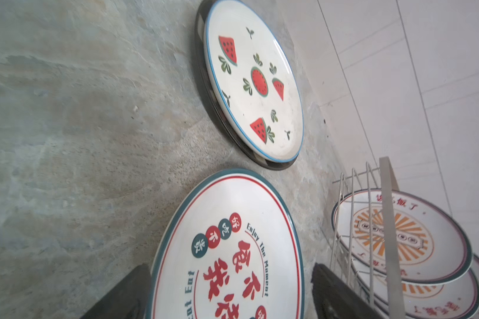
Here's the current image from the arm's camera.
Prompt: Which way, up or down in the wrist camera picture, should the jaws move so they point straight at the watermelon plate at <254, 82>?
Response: up

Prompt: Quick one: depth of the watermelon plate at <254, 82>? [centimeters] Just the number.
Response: 26.7

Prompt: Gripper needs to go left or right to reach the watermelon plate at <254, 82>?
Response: right

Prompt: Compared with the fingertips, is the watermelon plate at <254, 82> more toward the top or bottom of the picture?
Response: top

